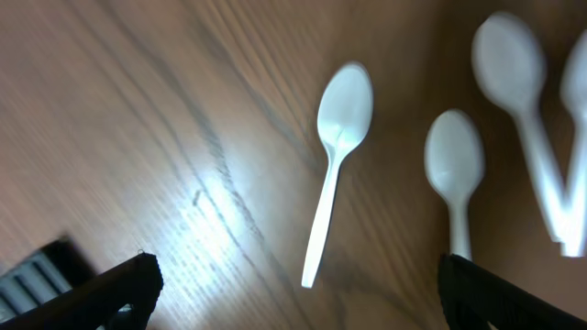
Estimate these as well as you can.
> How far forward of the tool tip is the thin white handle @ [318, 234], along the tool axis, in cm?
11.1 cm forward.
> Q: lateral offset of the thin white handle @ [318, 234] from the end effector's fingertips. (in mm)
Estimate: 18 mm to the right.
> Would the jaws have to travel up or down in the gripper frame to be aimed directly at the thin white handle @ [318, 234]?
It's down.
